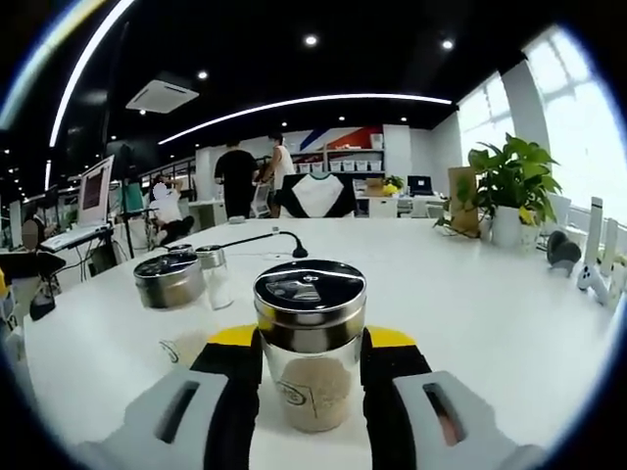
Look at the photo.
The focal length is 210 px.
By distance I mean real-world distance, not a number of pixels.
The straight-line distance between the spot at pixel (178, 217) and the spot at pixel (194, 330) is 9 feet.
As far as I can tell, the spot at pixel (178, 217) is 7 feet from the camera.
In the comparison between the spot at pixel (194, 330) and the spot at pixel (179, 225), the closer to the camera is the spot at pixel (194, 330).
From where the picture was taken, the spot at pixel (205, 122) is about 12 feet away.
The distance between the lens and the spot at pixel (169, 197) is 7 feet.
Between the spot at pixel (342, 117) and the spot at pixel (174, 301), the one lying at greater depth is the spot at pixel (342, 117).
A straight line from the spot at pixel (174, 301) to the spot at pixel (179, 225) would be 8 feet long.
distance from the spot at pixel (342, 117) to the spot at pixel (169, 197) is roughly 14 feet
